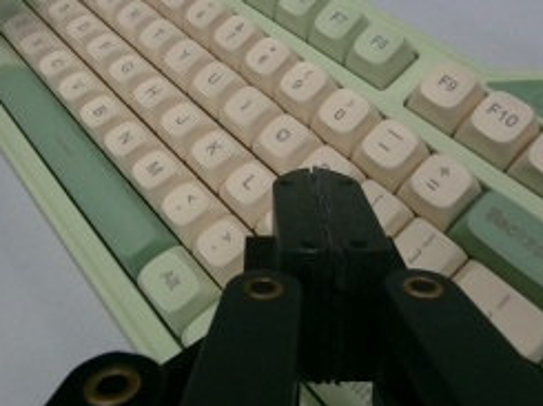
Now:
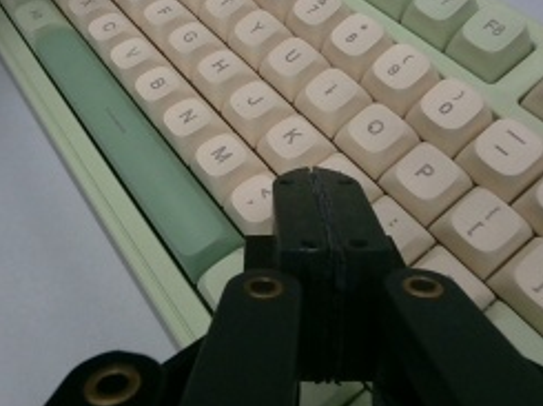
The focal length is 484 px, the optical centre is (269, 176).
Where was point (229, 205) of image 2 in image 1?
[162, 211]
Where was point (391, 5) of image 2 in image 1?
[298, 27]
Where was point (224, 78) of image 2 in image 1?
[156, 102]
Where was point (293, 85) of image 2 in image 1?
[215, 103]
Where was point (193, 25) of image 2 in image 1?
[130, 57]
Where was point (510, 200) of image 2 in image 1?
[395, 188]
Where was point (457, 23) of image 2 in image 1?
[350, 40]
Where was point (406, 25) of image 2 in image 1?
[312, 43]
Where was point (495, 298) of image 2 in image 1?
hidden
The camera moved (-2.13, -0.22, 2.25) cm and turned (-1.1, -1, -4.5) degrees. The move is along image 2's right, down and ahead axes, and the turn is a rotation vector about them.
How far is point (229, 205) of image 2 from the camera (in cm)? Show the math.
Same point in image 1: (162, 211)
Lens distortion: small
Corrected for the turn = (162, 211) rotated by (1.1, 1, 4.5) degrees = (169, 193)
Disparity in x = 169 − 229 = -60 px
Pixels from centre = 169 − 269 = -100 px
Depth = (focal length × move right − pixels from centre × move ahead) ÷ disparity = (484 × (-2.13) − (-100) × 2.25) ÷ (-60) = (-1030.92 − (-225)) ÷ (-60) = -805.92 ÷ (-60) = 13.4 cm
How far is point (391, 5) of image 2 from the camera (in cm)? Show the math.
Same point in image 1: (298, 27)
Lens distortion: small
Corrected for the turn = (298, 27) rotated by (1.1, 1, 4.5) degrees = (319, 20)
Disparity in x = 319 − 391 = -72 px
Pixels from centre = 319 − 269 = 50 px
Depth = (focal length × move right − pixels from centre × move ahead) ÷ disparity = (484 × (-2.13) − 50 × 2.25) ÷ (-72) = (-1030.92 − 112.5) ÷ (-72) = -1143.42 ÷ (-72) = 15.9 cm
